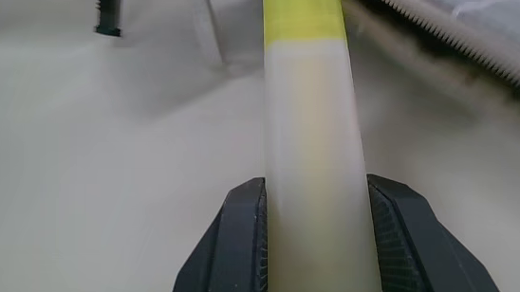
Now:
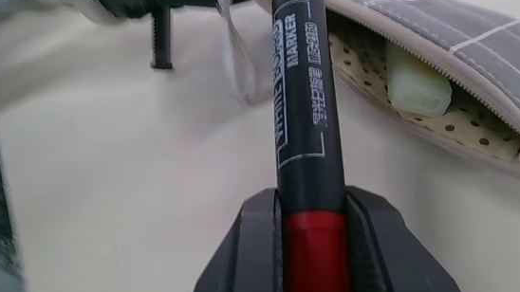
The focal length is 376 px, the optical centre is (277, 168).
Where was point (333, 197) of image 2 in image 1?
on the gripper
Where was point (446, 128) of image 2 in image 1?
moved
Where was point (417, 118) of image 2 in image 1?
moved
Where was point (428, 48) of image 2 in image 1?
moved
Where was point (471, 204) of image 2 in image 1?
out of view
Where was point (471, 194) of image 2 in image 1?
out of view
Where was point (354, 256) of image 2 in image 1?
on the gripper
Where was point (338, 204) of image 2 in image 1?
on the gripper
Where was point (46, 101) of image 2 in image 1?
out of view
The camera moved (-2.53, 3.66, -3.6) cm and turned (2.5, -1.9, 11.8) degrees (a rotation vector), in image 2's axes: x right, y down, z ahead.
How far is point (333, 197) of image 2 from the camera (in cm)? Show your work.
Same point in image 1: it moves with the camera, so can't triangulate
Depth by eye ≈ 8.7 cm
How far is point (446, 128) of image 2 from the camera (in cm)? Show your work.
Same point in image 1: it moved, so can't triangulate
Depth by eye ≈ 16.3 cm
